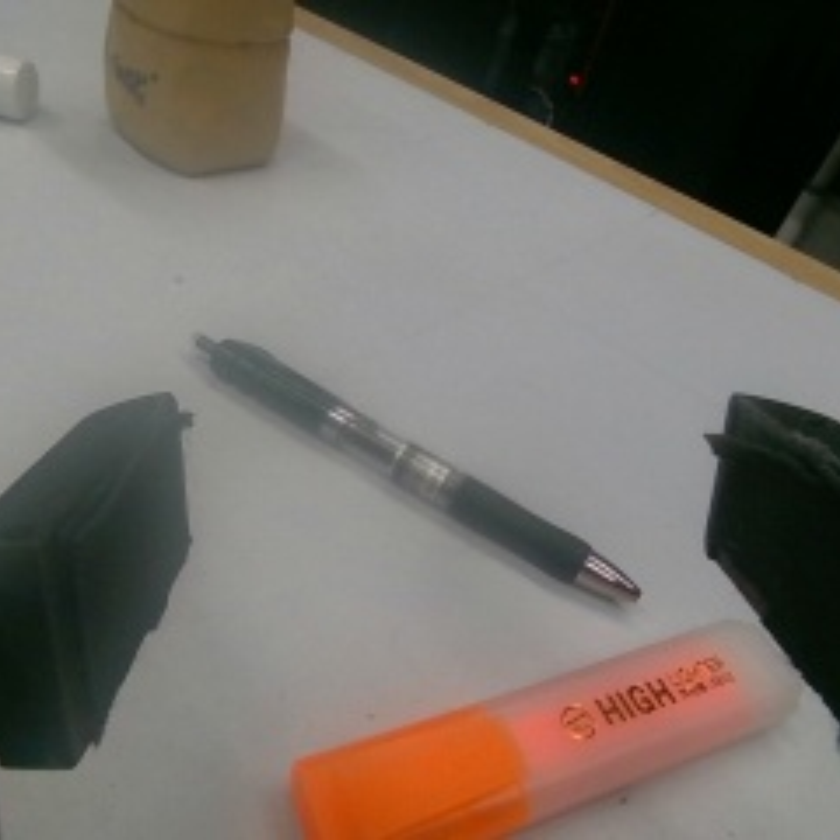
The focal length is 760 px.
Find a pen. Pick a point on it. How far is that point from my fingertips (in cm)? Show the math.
Where the fingertips would meet: pixel (447, 464), depth ≈ 11.2 cm
Pen: pixel (418, 470), depth ≈ 21.2 cm
Ahead = object depth - fingertip depth = 21.2 - 11.2 = 10.0 cm
Right of the fingertips ≈ 0.0 cm
Down from the fingertips ≈ 0.8 cm
Total distance = √(ahead² + right² + down²) = √(10.0² + 0.0² + 0.8²) = 10.0 cm
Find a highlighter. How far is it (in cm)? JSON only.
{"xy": [540, 743], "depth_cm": 14.9}
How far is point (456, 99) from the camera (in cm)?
56.1
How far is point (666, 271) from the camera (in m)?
0.36
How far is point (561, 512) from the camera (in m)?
0.22
